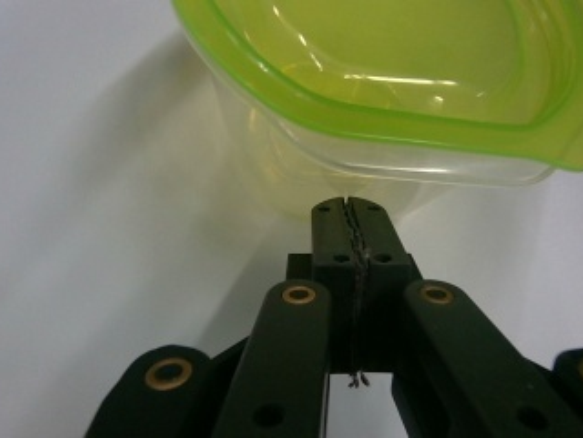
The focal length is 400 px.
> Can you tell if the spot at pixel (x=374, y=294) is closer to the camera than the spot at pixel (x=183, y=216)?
Yes
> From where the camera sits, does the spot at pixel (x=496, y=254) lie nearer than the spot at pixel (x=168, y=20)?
Yes
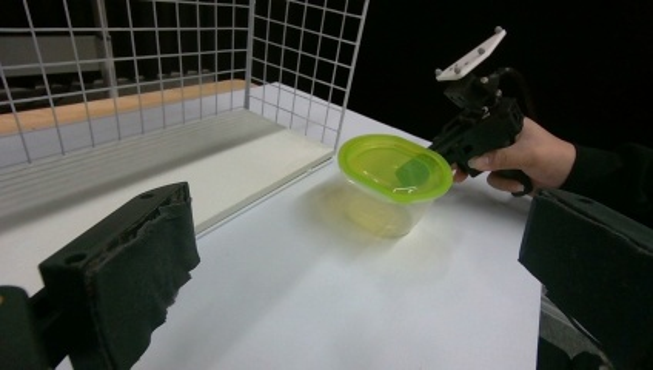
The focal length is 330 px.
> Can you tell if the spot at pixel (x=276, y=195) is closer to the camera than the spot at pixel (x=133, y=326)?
No
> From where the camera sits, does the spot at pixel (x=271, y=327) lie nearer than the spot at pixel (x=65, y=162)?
Yes
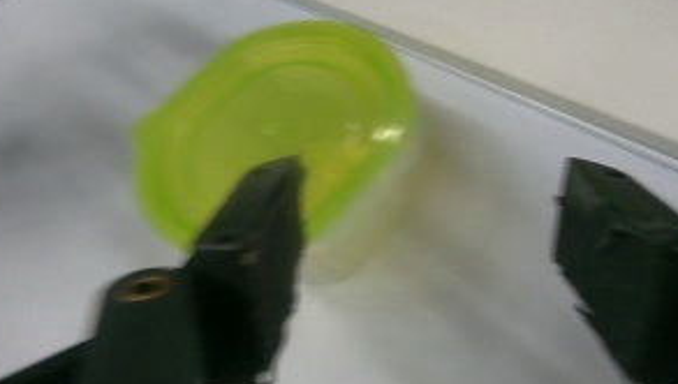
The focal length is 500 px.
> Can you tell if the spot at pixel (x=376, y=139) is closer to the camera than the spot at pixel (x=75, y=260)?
Yes
